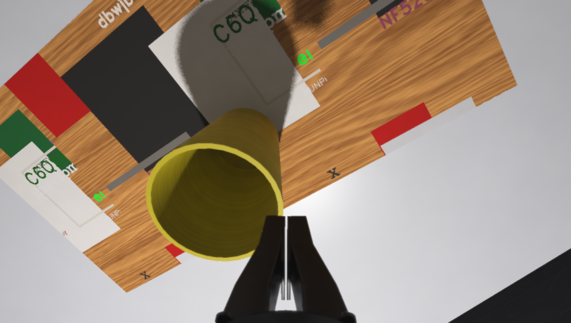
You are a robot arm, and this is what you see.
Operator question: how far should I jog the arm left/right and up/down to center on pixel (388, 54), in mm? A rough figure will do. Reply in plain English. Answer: Aligning the claw with pixel (388, 54) in the gripper frame takes 74 mm right and 63 mm up.
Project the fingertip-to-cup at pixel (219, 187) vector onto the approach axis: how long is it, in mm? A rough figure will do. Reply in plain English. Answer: Counting only the direction the gripper points, the cup at pixel (219, 187) is ahead of the jaw tips by 101 mm.
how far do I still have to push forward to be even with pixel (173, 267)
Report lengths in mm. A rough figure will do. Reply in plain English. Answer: Moving straight along its axis, the tool tip reaches the level of pixel (173, 267) after 143 mm.
